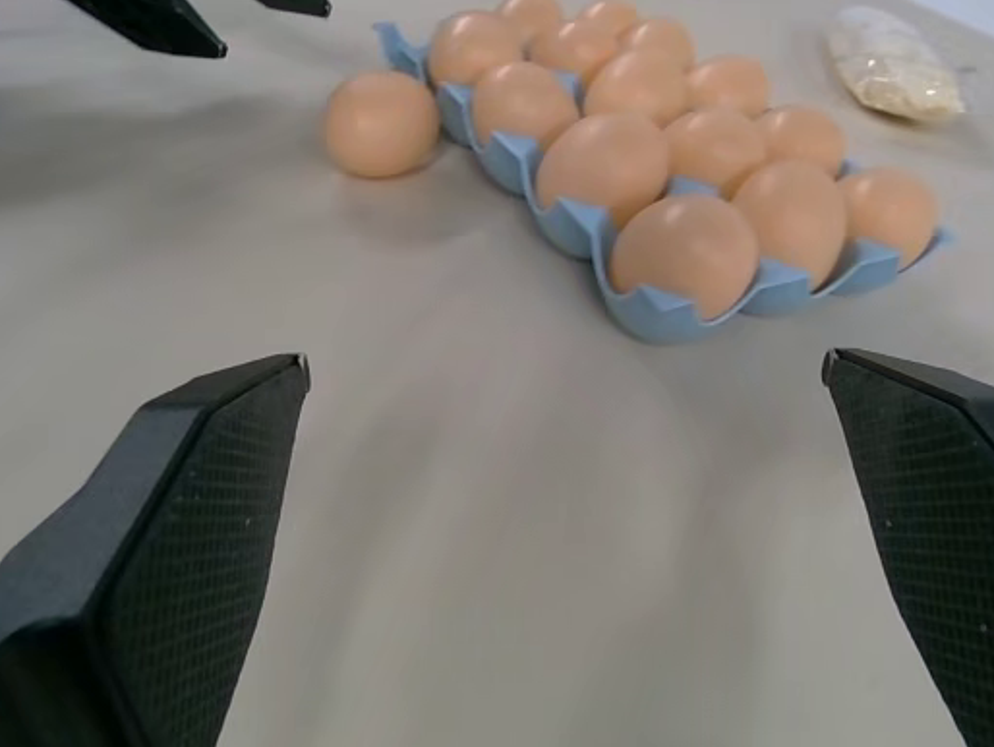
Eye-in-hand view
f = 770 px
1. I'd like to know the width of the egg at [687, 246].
4.0 centimetres
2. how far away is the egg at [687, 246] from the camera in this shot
22.2 centimetres
